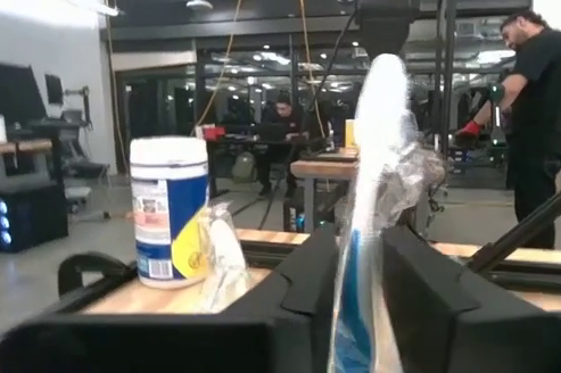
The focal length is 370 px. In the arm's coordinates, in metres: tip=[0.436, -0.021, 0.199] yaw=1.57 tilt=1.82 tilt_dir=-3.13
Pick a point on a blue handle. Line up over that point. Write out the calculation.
Blue handle: pixel (372, 191)
Spot straight below the gripper: (360, 236)
Error right in the picture ≈ 0.002 m
Error up in the picture ≈ -0.003 m
Picture right, in the arm's axes = (cos(yaw), sin(yaw)) = (cos(1.57), sin(1.57)) = (0.001, 1.000)
Picture up, in the arm's axes = (-sin(yaw), cos(yaw)) = (-1.000, 0.001)
Move = error right × picture right + error up × picture up = 0.002 × (0.001, 1.000) + (-0.003) × (-1.000, 0.001) = (0.003, 0.002) m
Target = tip + move = (0.436, -0.021) + (0.003, 0.002) = (0.439, -0.019) m
Distance to move = √(0.003² + 0.002²) = 0.004 m
Already lined up (within 0.02 m)? 0.004 < 0.02, so yes
